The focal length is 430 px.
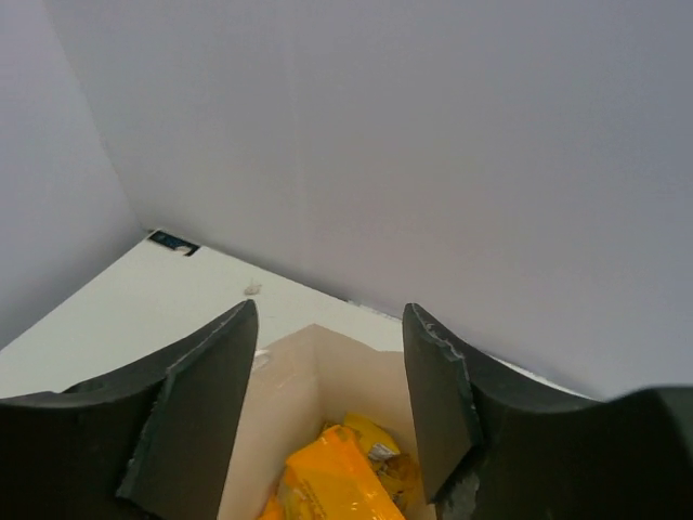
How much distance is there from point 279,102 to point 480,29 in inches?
9.89

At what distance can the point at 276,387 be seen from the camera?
0.347 metres

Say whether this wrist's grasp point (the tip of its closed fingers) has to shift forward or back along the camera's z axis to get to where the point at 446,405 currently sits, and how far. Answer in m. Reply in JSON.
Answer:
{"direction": "back", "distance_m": 0.062}

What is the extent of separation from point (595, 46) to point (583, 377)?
1.369 ft

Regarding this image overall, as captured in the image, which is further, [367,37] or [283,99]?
[283,99]

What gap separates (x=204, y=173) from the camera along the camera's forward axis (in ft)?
2.211

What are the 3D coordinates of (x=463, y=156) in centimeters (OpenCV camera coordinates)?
(12.7, -11.9, 45.8)

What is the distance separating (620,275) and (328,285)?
42.1 cm

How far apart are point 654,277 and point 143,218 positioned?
2.730 feet

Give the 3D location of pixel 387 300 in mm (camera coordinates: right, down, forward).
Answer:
(63, 54, 671)

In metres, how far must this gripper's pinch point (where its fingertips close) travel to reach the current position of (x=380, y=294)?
0.525

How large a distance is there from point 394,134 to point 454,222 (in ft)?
0.421

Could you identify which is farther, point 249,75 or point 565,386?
point 565,386

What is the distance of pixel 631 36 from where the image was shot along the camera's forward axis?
0.329 meters

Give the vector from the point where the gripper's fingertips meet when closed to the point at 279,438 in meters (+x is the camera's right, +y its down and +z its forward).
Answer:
(-0.053, 0.136, 0.225)

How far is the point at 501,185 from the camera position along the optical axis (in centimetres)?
45.7

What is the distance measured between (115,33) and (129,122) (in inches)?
5.47

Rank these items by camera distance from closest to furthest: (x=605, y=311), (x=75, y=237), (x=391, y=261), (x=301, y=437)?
(x=301, y=437)
(x=605, y=311)
(x=391, y=261)
(x=75, y=237)

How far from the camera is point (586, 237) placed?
0.447m

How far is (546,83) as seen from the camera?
376mm

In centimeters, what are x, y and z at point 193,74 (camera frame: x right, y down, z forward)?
(-20.2, -25.3, 55.5)

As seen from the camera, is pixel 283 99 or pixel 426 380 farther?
pixel 283 99

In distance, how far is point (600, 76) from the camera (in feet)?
1.161

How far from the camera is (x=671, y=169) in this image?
0.371 m

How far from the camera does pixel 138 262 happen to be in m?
0.772

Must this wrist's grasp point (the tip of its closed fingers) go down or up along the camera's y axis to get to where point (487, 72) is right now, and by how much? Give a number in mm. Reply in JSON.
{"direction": "up", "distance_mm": 198}

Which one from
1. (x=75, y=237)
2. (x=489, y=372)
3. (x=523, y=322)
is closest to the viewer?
(x=489, y=372)
